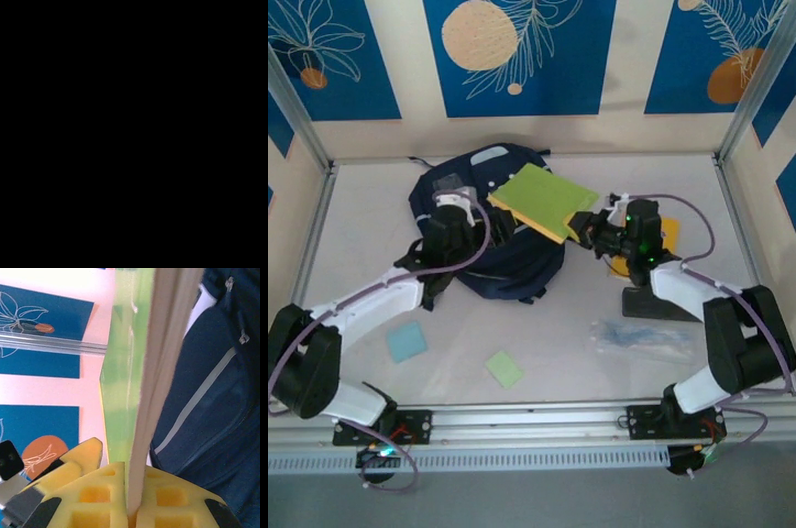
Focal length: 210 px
Input: Hey, which is nearer the camera, the notebook @ (144, 376) or point (195, 339)? Answer in a sentence.
Output: The notebook @ (144, 376) is the nearer one.
Input: Camera distance of the bag @ (239, 404)? Tell me briefly.
Output: About 19.9 cm.
Input: What is the Euclidean distance between the bag @ (239, 404) and the notebook @ (144, 376)? Tell me briefly.
Output: Close to 17.9 cm.
